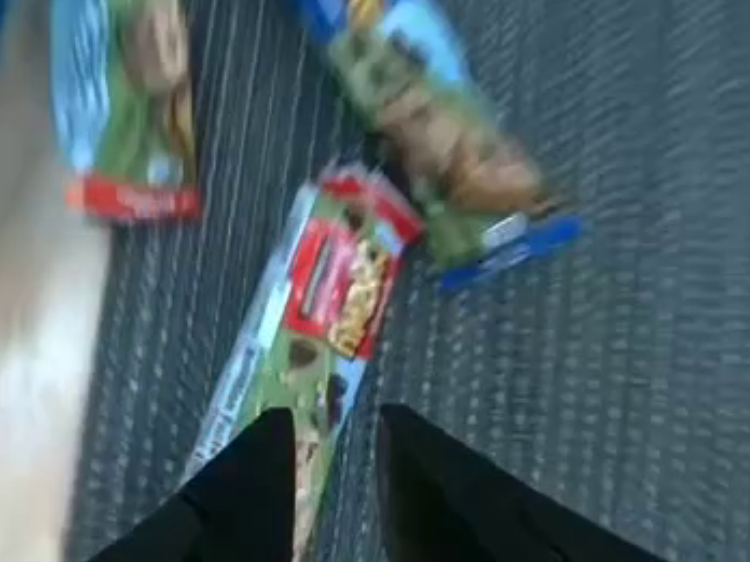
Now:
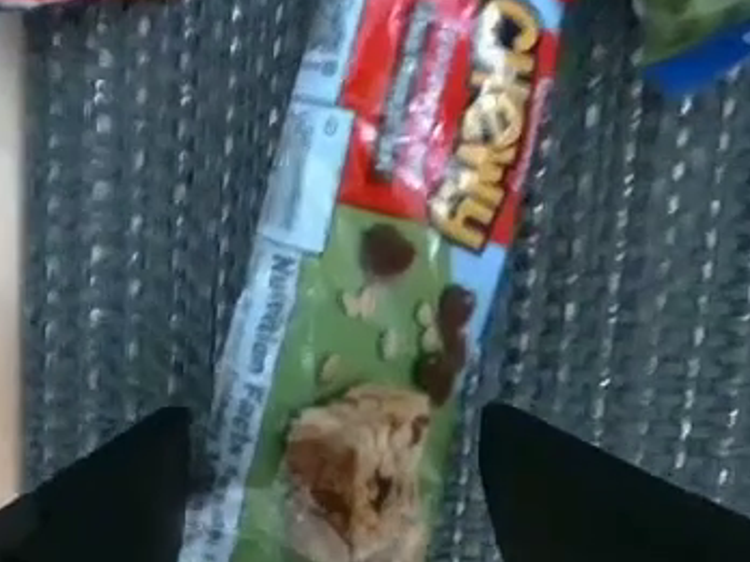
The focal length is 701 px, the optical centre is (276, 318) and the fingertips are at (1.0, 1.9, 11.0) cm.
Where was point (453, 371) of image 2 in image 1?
[333, 422]
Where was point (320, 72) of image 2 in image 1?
[279, 260]
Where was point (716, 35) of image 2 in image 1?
[466, 263]
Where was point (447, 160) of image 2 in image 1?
[337, 311]
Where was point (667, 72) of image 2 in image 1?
[447, 279]
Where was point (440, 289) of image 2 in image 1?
[329, 375]
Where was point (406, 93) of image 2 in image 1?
[319, 277]
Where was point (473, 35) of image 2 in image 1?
[354, 255]
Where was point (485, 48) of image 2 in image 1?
[360, 261]
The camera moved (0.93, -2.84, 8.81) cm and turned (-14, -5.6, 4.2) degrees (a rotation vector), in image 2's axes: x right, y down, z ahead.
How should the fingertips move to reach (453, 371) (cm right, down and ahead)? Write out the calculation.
In image 1: (333, 422)
Lens distortion: small
With the camera's turn undone = (333, 422) rotated by (14, 5.6, -4.2) degrees = (404, 243)
Disparity in y = 243 − 371 = -128 px
Pixels from centre = 243 − 318 = -75 px
Depth = (focal length × move down − pixels from centre × move ahead) ÷ disparity = (701 × (-2.84) − (-75) × 8.81) ÷ (-128) = (-1990.84 − (-660.75)) ÷ (-128) = -1330.09 ÷ (-128) = 10.4 cm
Right of the camera = (x − centre x) × depth ÷ focal length = (453 − 276) × 10.4 ÷ 701 = 2.6 cm
Down from the camera = (y − centre y) × depth ÷ focal length = (371 − 318) × 10.4 ÷ 701 = 0.8 cm
Offset = (right, down, depth) − fingertips = (2.6, 0.8, 10.4) − (1.0, 1.9, 11.0) = (1.6, -1.1, -0.6) cm
Between the fingers? maybe
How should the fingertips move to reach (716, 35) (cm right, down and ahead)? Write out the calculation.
In image 1: (466, 263)
Lens distortion: small
With the camera's turn undone = (466, 263) rotated by (14, 5.6, -4.2) degrees = (543, 61)
Disparity in x = 543 − 716 = -173 px
Pixels from centre = 543 − 276 = 267 px
Depth = (focal length × move right − pixels from centre × move ahead) ÷ disparity = (701 × 0.93 − 267 × 8.81) ÷ (-173) = (651.93 − 2352.27) ÷ (-173) = -1700.34 ÷ (-173) = 9.8 cm
Right of the camera = (x − centre x) × depth ÷ focal length = (716 − 276) × 9.8 ÷ 701 = 6.2 cm
Down from the camera = (y − centre y) × depth ÷ focal length = (35 − 318) × 9.8 ÷ 701 = -4.0 cm
Offset = (right, down, depth) − fingertips = (6.2, -4.0, 9.8) − (1.0, 1.9, 11.0) = (5.2, -5.9, -1.2) cm
Between the fingers? no
